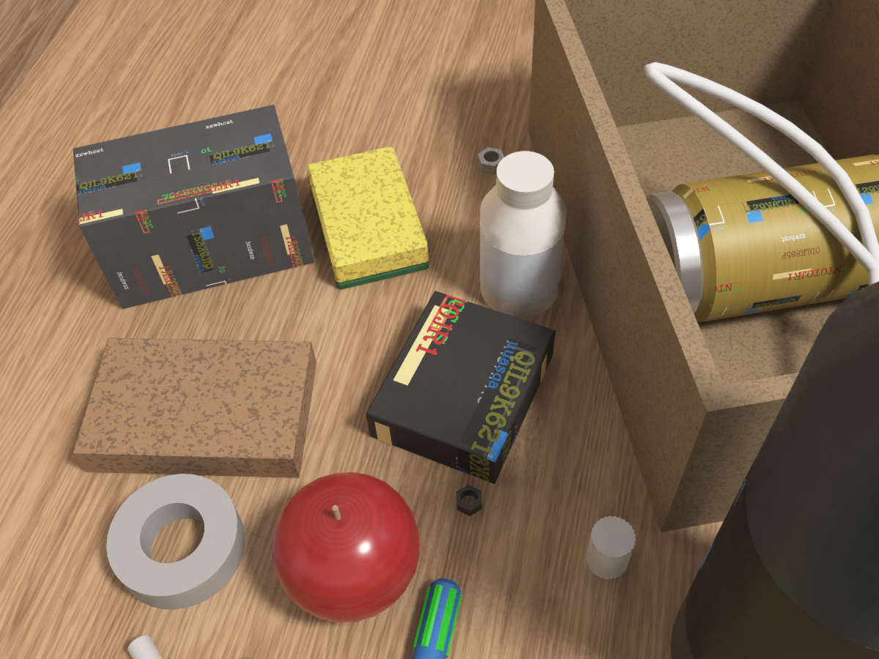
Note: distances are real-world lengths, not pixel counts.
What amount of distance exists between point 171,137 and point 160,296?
9.6cm

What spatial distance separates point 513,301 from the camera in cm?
54.4

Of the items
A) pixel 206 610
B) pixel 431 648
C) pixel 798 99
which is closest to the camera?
pixel 431 648

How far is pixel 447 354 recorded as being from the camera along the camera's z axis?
1.677 ft

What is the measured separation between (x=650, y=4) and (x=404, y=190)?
186 mm

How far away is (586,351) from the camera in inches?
21.30

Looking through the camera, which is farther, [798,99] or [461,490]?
[798,99]

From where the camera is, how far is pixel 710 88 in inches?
19.90

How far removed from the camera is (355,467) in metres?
0.503

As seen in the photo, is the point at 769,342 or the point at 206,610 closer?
the point at 206,610

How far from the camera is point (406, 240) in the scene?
0.563 metres

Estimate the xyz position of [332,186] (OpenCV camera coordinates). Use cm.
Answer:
(-6.8, -9.0, 59.1)

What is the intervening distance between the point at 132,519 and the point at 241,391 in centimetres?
8.6

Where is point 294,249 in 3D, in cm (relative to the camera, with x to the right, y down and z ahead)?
(-8.9, -4.9, 57.2)

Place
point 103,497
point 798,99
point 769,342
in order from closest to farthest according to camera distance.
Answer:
point 103,497
point 769,342
point 798,99

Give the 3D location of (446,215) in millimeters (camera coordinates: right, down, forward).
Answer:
(4, -74, 606)

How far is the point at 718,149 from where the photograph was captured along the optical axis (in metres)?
0.628

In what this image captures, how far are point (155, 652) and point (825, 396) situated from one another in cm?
33.3

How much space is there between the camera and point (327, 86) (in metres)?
0.685

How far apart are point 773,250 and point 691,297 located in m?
0.048

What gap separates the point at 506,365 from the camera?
506 millimetres

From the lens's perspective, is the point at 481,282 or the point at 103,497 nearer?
the point at 103,497

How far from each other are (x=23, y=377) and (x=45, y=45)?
0.420m
